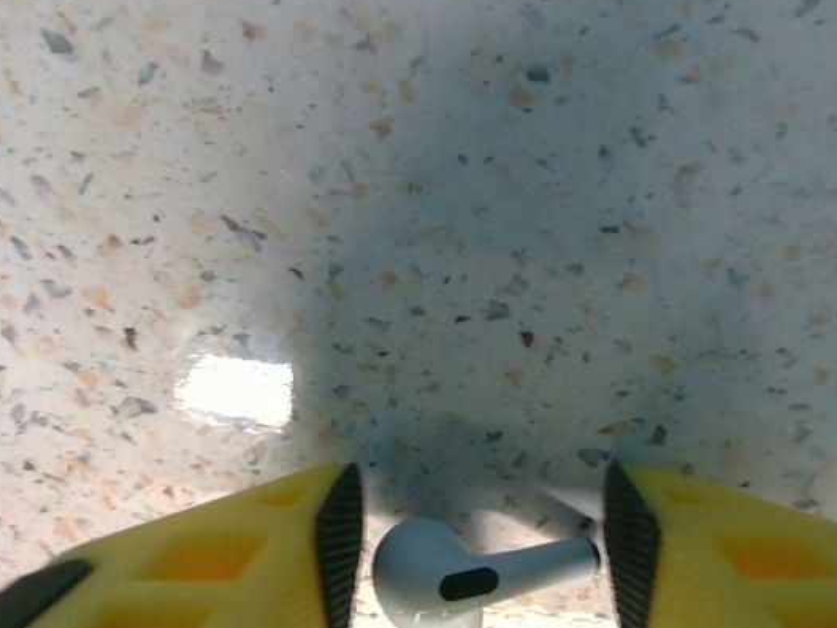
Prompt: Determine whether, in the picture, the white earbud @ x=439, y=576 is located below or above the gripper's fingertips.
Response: Below.

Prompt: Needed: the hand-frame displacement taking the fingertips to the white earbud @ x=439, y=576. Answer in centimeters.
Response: 0.6 centimetres to the left / 0.2 centimetres down / 1.3 centimetres back.

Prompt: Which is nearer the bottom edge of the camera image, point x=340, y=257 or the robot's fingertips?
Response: The robot's fingertips.

